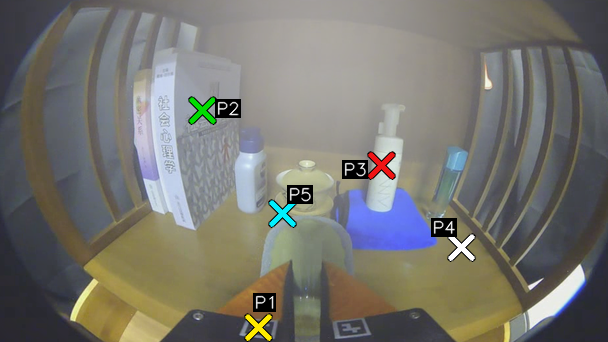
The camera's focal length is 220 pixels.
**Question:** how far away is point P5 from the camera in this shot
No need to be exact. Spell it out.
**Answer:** Thirty-two centimetres.

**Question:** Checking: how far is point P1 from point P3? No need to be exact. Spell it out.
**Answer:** Twenty-nine centimetres.

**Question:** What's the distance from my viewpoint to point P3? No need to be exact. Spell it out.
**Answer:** Thirty-one centimetres.

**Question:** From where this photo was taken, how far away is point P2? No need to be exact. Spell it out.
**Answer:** Twenty-five centimetres.

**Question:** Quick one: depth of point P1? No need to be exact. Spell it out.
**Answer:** Six centimetres.

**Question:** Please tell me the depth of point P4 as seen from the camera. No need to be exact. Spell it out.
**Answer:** Twenty-four centimetres.

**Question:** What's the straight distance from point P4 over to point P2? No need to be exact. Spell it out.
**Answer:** Forty-three centimetres.

